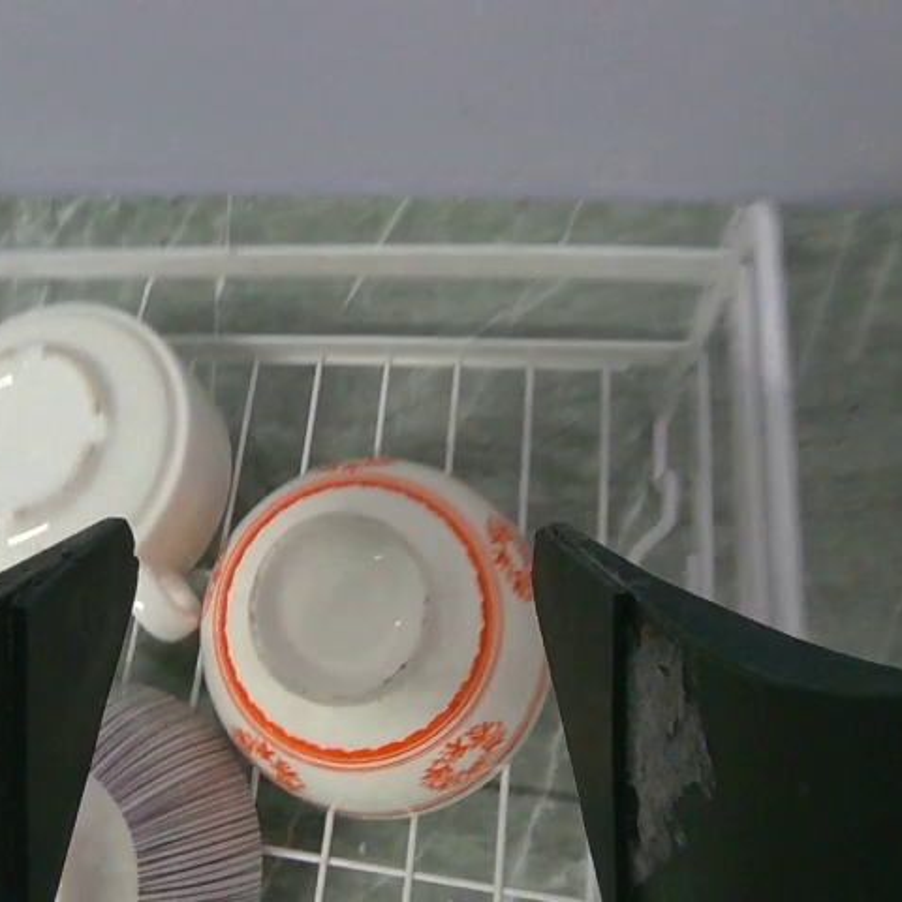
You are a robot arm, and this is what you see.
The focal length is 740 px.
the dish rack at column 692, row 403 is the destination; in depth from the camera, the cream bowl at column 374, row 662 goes farther
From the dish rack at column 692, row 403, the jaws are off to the left as seen in the photo.
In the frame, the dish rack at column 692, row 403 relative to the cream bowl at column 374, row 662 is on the right.
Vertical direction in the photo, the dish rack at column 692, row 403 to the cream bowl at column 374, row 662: down.
